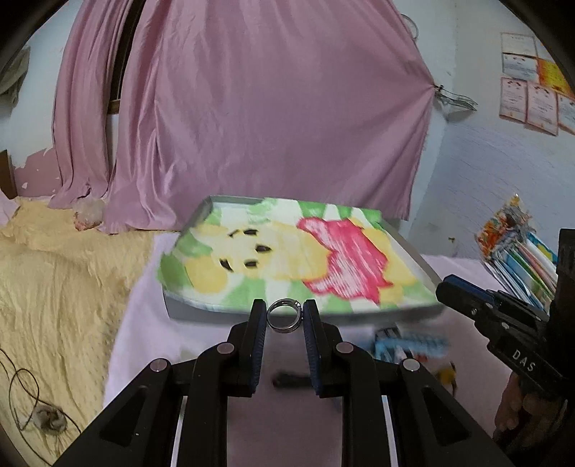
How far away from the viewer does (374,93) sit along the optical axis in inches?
31.97

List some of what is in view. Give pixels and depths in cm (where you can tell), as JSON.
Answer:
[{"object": "pink cloth", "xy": [151, 341], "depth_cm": 16.2}, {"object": "yellow blanket", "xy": [54, 287]}, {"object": "grey tray", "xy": [187, 308], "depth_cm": 17.5}, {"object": "silver ring", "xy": [284, 316]}]

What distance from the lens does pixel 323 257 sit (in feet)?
1.06

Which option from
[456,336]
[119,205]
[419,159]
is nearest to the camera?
[456,336]

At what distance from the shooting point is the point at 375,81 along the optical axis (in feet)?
2.53

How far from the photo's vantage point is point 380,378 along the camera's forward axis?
0.07 metres

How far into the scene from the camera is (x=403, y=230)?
140.2cm

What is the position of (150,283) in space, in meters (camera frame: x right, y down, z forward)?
(-0.151, 0.038, 0.216)

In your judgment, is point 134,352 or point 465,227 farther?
point 465,227

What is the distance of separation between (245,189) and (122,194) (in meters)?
0.56

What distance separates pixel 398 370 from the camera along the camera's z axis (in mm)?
66

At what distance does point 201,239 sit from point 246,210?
0.12m

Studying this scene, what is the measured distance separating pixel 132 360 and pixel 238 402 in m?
0.10

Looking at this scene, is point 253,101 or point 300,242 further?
point 253,101

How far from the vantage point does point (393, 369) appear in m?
0.07

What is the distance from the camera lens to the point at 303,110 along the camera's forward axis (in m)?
0.84

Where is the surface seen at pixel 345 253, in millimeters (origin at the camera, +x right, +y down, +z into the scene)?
(98, 5, 344)

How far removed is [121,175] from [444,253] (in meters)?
1.79
